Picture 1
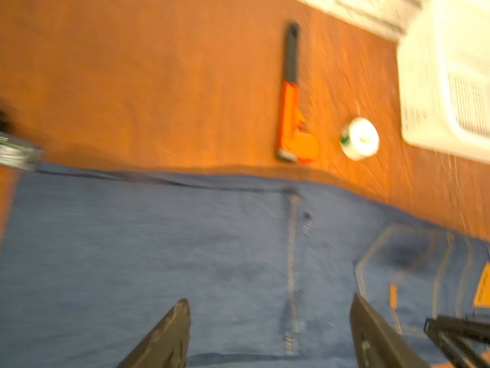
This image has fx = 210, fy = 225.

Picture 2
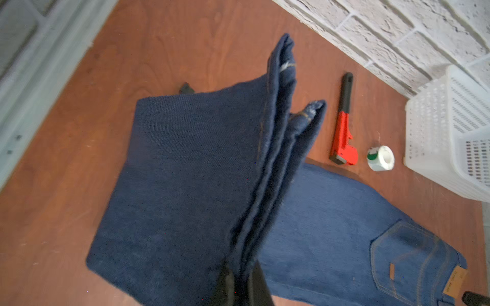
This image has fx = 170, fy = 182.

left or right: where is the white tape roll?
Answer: Right
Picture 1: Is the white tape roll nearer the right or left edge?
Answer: Right
